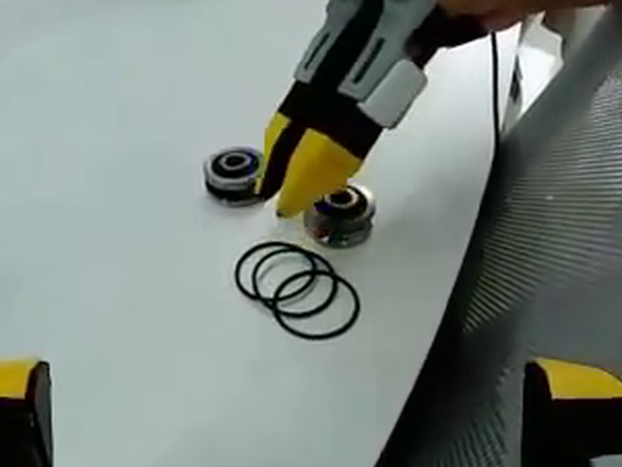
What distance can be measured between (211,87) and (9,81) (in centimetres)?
27.8

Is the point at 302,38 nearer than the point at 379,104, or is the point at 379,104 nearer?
the point at 379,104

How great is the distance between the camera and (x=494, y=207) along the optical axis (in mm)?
300

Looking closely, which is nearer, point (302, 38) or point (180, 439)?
point (180, 439)

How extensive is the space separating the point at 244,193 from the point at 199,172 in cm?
5.1

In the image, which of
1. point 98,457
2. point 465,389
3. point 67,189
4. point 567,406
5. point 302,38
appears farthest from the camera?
point 302,38

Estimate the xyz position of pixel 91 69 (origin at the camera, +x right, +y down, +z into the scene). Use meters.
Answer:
(-0.256, -0.183, 0.435)

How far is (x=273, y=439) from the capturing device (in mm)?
174

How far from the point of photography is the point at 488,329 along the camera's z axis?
21.7cm

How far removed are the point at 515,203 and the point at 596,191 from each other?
7.3 centimetres

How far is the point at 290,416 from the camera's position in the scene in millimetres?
182

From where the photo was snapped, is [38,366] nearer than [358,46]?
Yes

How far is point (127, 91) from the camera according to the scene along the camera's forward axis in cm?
38.9

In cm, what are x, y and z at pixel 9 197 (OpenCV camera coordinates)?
(-22.7, -1.9, 27.3)

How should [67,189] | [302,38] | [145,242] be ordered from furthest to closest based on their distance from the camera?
[302,38] → [67,189] → [145,242]

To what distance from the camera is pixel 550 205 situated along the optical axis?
238 mm

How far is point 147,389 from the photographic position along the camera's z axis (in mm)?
186

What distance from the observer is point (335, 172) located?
21.4cm

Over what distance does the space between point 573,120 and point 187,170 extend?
0.919 feet

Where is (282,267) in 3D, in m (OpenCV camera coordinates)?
(-0.016, 0.019, 0.243)

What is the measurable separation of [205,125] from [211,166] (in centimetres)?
8.7

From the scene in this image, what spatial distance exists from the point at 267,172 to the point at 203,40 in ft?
1.090

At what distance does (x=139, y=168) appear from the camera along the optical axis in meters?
0.302
